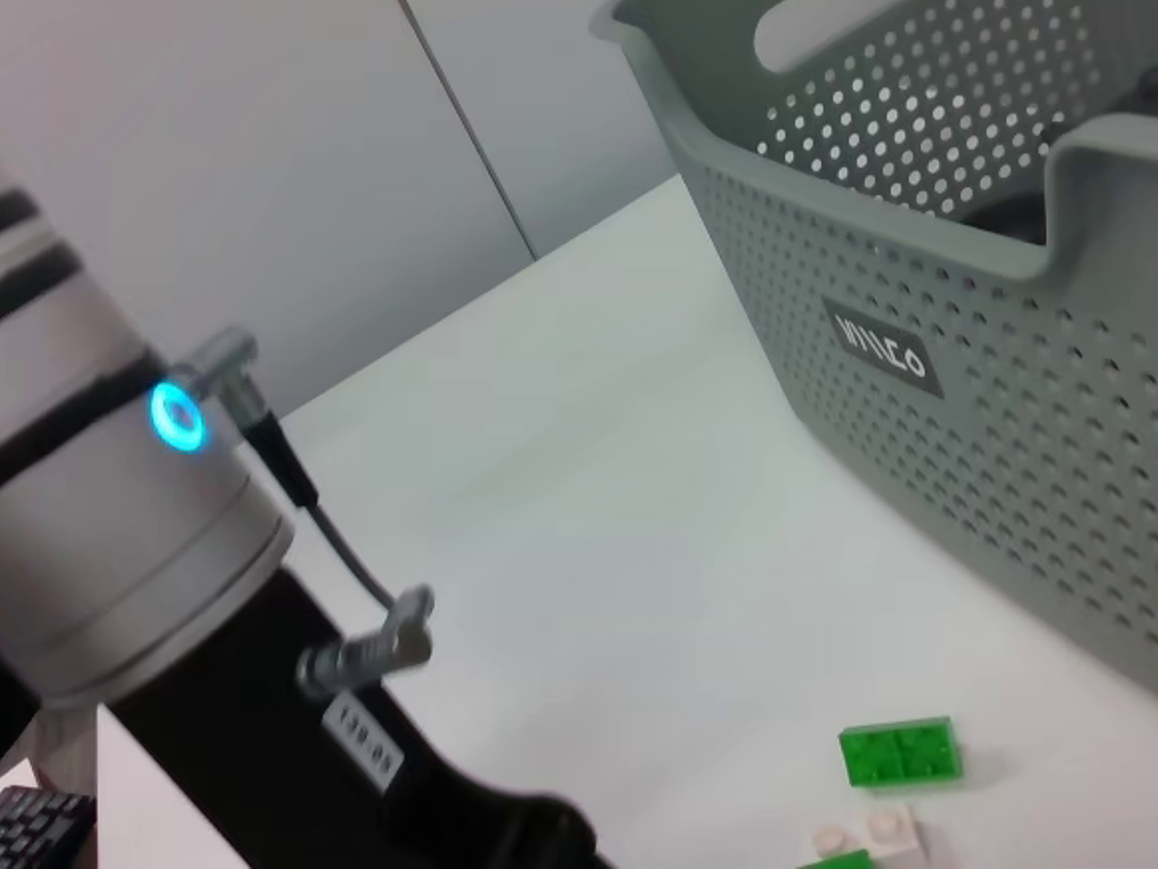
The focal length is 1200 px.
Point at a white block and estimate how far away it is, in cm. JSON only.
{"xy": [866, 834], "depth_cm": 34.2}
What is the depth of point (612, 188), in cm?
86.4
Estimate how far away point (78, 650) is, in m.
0.27
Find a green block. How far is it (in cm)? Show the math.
Location: (897, 752)
Edge pixels: (846, 762), (958, 748)
Size in the image = sqrt((958 - 846)^2 + (762 - 748)^2) = 113 px
True size: about 3.3 cm
Distance from the camera = focal length * true size / size in the image = 1200 * 3.3 / 113 = 35.0 cm
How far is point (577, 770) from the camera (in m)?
0.42
